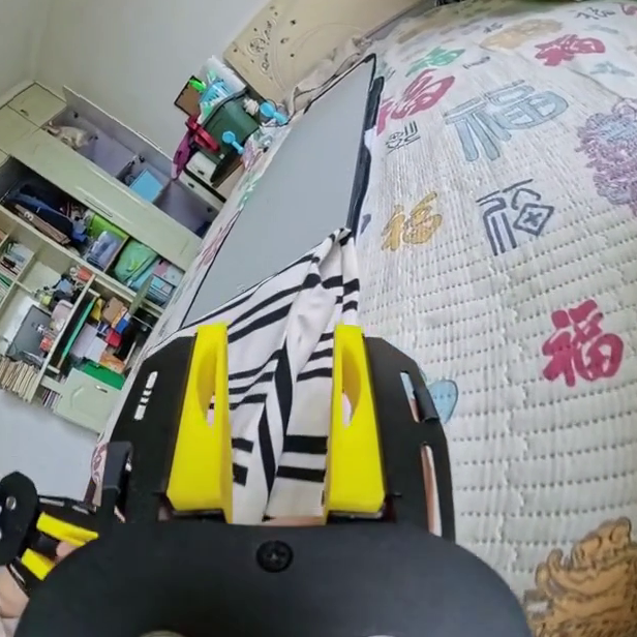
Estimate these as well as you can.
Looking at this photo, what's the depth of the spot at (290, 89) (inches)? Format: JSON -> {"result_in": 64.9}
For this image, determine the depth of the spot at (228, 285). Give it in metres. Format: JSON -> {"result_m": 0.516}
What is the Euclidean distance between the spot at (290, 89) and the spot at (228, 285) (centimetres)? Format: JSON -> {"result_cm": 188.2}
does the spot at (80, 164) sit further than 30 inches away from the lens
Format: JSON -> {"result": true}
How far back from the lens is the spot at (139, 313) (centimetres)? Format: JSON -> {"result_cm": 225.8}
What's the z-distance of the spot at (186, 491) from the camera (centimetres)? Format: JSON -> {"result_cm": 5.5}
